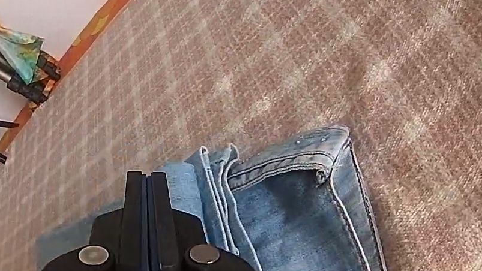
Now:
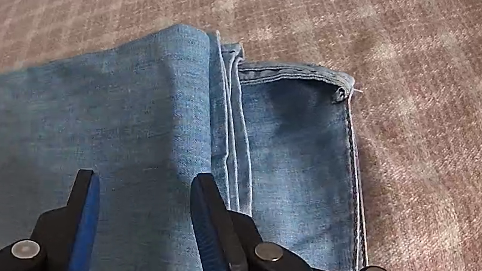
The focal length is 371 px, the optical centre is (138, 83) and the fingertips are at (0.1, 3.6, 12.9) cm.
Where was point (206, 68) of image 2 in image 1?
[197, 196]
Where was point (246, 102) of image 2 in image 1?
[249, 203]
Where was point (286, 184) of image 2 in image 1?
[303, 269]
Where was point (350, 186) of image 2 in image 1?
[357, 259]
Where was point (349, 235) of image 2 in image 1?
out of view
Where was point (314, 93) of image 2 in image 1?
[299, 180]
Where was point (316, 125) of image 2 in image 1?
[309, 210]
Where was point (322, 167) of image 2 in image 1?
[330, 245]
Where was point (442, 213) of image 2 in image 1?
[470, 242]
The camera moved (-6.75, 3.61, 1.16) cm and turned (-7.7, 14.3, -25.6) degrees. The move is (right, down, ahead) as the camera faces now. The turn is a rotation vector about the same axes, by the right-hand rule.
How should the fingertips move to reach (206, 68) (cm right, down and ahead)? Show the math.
In image 1: (197, 196)
Lens distortion: small
Corrected for the turn = (197, 196) rotated by (7.7, -14.3, 25.6) degrees = (64, 139)
Shift in x = 64 - 206 = -142 px
Pixels from centre = 64 - 138 = -74 px
Depth = (focal length * move right - pixels from centre * move ahead) / shift = (371 * (-6.75) - (-74) * 1.16) / (-142) = (-2504.25 - (-85.84)) / (-142) = -2418.41 / (-142) = 17.0 cm
Right of the camera = (x - centre x) * depth / focal length = (206 - 138) * 17.0 / 371 = 3.1 cm
Down from the camera = (y - centre y) * depth / focal length = (68 - 83) * 17.0 / 371 = -0.7 cm
Offset = (right, down, depth) - fingertips = (3.1, -0.7, 17.0) - (0.1, 3.6, 12.9) = (3.0, -4.3, 4.1) cm
Would the fingertips close on that exact spot? no
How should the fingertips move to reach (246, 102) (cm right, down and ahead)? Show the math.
In image 1: (249, 203)
Lens distortion: large, but it mostly cancels out here
Corrected for the turn = (249, 203) rotated by (7.7, -14.3, 25.6) degrees = (106, 163)
Shift in x = 106 - 246 = -140 px
Pixels from centre = 106 - 138 = -32 px
Depth = (focal length * move right - pixels from centre * move ahead) / shift = (371 * (-6.75) - (-32) * 1.16) / (-140) = (-2504.25 - (-37.12)) / (-140) = -2467.13 / (-140) = 17.6 cm
Right of the camera: about 5.3 cm
Down from the camera: about 0.9 cm
Offset = (right, down, depth) - fingertips = (5.3, 0.9, 17.6) - (0.1, 3.6, 12.9) = (5.2, -2.7, 4.7) cm
Would the fingertips close on that exact spot? no
